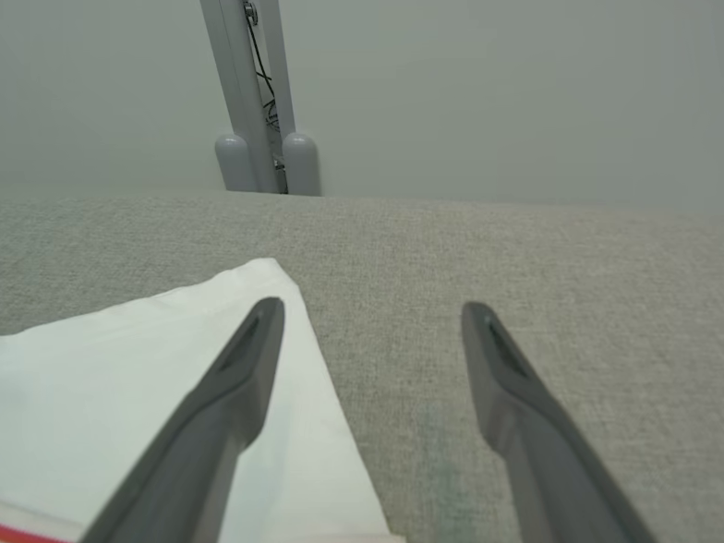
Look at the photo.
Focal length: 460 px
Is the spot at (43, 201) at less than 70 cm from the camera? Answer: Yep.
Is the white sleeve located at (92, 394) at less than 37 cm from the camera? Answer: Yep.
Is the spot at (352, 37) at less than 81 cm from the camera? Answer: Yep.
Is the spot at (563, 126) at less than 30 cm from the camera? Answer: Nope.
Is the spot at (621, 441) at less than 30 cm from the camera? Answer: Yep.
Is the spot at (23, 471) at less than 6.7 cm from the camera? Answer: Nope.
